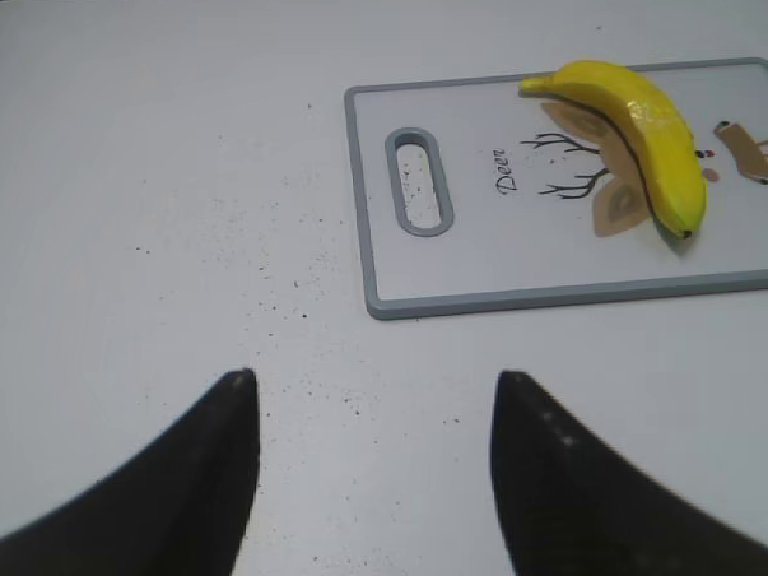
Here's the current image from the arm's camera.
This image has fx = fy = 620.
If the hand keeps moving straight where it points, how far until the fingertips are level with the banana?
[A] 686 mm
[B] 356 mm
=> [B] 356 mm
Need the vertical delta between the gripper's pointing axis and the banana in end-effector coordinates.
=> 9 mm up
how far is the banana off the gripper centerline, left or right?
[A] 194 mm to the left
[B] 194 mm to the right
=> [B] 194 mm to the right
